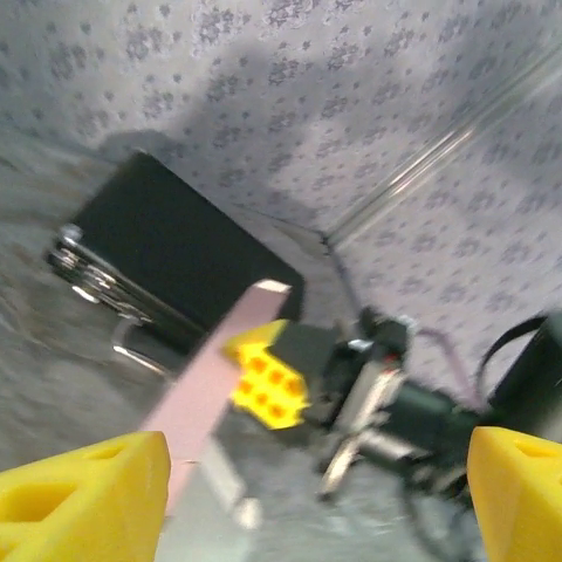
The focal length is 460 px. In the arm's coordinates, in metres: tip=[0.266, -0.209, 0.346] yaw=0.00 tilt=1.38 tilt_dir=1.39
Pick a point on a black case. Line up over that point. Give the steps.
Black case: at (149, 251)
Spot straight below the gripper: left of the image
Offset right in the image: about 0.010 m
Offset up in the image: about 0.342 m
Image right, in the arm's axes = (cos(yaw), sin(yaw)) = (cos(0.00), sin(0.00)) = (1.000, 0.000)
Image up, in the arm's axes = (-sin(yaw), cos(yaw)) = (0.000, 1.000)
Move = offset right * image right + offset up * image up = 0.010 * (1.000, 0.000) + 0.342 * (0.000, 1.000) = (0.010, 0.342) m
Goal = tip + move = (0.266, -0.209) + (0.010, 0.342) = (0.276, 0.133) m
Length of the move = sqrt(0.010^2 + 0.342^2) = 0.342 m
Lined up to begin with (within 0.02 m)? 0.342 >= 0.02, so no
